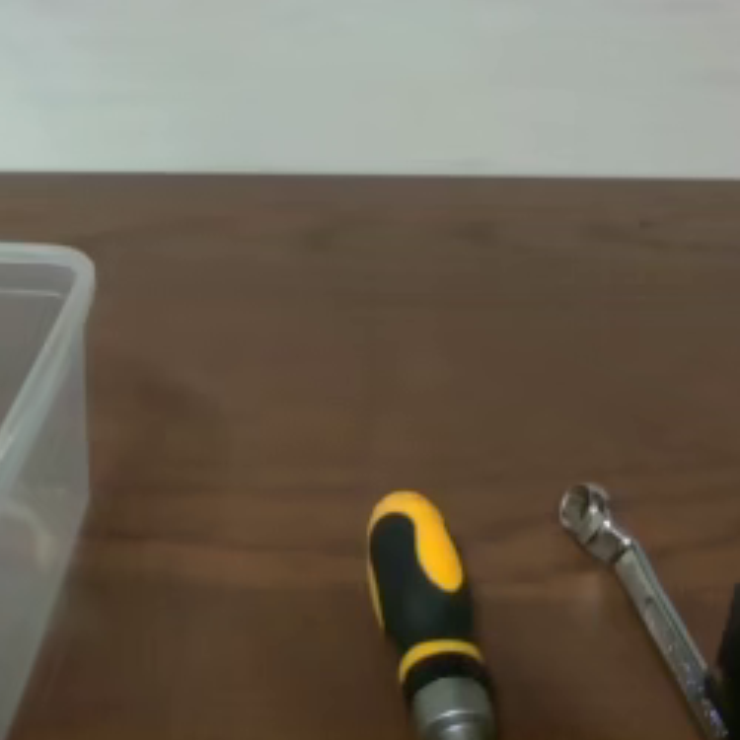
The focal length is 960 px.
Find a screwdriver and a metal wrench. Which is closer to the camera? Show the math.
Screwdriver: at (415, 566), depth ≈ 28.9 cm
Metal wrench: at (587, 516), depth ≈ 33.9 cm
Compare the depths: 28.9 < 33.9
Closer to the camera: screwdriver
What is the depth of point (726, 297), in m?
0.479
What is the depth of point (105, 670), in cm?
29.2
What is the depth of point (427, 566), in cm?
28.8
